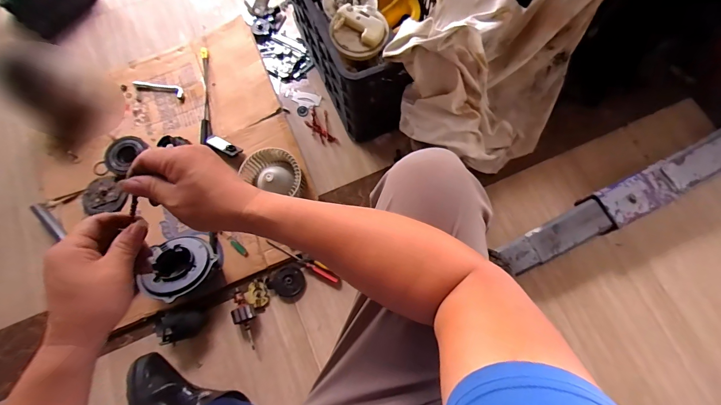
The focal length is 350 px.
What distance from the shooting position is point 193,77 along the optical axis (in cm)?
98.8

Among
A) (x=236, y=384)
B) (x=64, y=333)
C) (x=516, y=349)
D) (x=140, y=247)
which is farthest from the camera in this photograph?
(x=236, y=384)

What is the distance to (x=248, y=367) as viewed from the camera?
74.8 cm

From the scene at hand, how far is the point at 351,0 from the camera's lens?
0.778 m

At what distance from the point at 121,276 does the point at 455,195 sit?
336mm

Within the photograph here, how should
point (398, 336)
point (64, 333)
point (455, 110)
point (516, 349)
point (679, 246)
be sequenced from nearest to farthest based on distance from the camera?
point (516, 349) → point (64, 333) → point (398, 336) → point (455, 110) → point (679, 246)

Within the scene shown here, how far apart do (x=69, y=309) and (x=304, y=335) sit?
0.533 metres

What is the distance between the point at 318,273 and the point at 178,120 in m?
0.579

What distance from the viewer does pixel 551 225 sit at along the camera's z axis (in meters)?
0.751

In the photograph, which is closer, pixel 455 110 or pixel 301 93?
pixel 455 110

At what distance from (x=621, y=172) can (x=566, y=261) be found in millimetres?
307

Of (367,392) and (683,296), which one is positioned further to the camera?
(683,296)

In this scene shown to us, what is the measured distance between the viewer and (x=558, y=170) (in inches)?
34.79

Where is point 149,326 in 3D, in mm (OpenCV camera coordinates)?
(-461, 270, 768)

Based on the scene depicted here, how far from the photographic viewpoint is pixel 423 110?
70.4 cm

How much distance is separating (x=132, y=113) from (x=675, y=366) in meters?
1.447

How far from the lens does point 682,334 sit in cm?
76.7

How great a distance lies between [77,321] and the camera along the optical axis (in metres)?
0.298

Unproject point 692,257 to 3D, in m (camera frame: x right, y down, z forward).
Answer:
(0.808, 0.133, 0.816)

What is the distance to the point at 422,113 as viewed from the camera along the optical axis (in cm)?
70.5

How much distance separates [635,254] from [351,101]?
0.780 m

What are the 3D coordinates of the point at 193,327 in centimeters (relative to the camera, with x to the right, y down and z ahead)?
(-35.0, 26.2, 73.4)

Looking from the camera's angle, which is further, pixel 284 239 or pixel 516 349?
pixel 284 239
